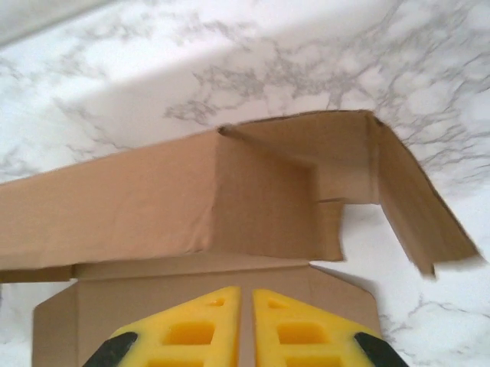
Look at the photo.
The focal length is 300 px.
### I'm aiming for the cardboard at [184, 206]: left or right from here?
The answer is left.

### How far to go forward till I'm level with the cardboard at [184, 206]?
It's 2.8cm.

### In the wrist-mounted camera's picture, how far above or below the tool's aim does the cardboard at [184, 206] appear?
I'd say 1.8cm up.

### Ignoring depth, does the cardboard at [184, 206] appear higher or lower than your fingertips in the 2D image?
In the 2D image, the cardboard at [184, 206] appears higher than the fingertips.

